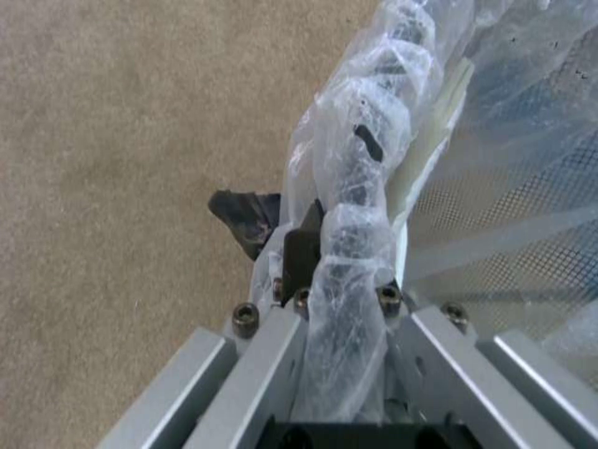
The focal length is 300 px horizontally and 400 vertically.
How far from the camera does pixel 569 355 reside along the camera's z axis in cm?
18.1

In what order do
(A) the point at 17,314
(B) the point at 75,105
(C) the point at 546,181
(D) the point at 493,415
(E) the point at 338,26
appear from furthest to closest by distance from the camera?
(E) the point at 338,26
(B) the point at 75,105
(A) the point at 17,314
(C) the point at 546,181
(D) the point at 493,415

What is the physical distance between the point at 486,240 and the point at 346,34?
0.396m

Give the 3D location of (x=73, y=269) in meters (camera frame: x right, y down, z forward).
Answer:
(-0.241, 0.033, 0.319)

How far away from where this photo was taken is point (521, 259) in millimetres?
209

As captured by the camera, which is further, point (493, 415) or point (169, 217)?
point (169, 217)

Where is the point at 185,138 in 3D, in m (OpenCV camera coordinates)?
(-0.150, -0.088, 0.393)

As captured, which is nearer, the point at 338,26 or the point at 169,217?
the point at 169,217

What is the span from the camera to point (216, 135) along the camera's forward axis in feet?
1.330

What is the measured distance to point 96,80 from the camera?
38.6 cm

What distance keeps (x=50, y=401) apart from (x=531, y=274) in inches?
16.22

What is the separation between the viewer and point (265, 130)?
426 mm

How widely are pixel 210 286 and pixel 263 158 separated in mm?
147

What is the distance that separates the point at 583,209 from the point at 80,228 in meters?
0.442

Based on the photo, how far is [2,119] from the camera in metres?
0.345

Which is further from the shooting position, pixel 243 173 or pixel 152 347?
pixel 243 173

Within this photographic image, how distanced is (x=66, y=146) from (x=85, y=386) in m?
0.207

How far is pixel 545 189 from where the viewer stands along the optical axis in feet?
0.652

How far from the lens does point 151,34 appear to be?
0.426m

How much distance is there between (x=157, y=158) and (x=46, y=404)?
0.220 m

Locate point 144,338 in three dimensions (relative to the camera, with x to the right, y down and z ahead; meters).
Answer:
(-0.164, 0.086, 0.317)

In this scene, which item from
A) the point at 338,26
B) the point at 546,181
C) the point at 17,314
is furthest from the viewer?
the point at 338,26
